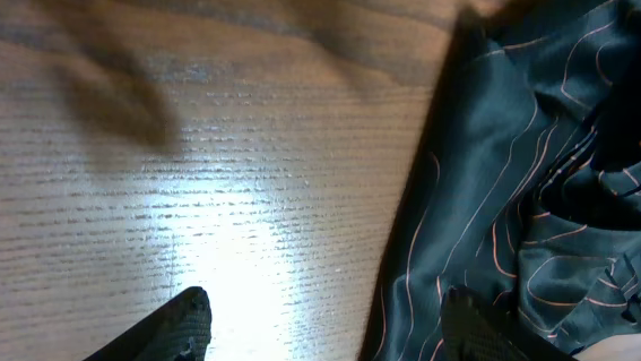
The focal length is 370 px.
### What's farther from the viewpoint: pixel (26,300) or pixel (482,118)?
pixel (482,118)

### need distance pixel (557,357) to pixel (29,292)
That's roughly 0.150 metres.

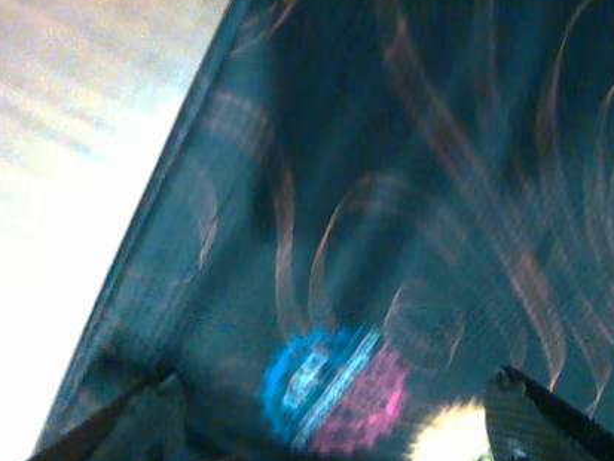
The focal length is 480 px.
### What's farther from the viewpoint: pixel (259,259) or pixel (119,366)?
pixel (119,366)

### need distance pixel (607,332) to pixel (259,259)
That's roughly 0.096 metres.

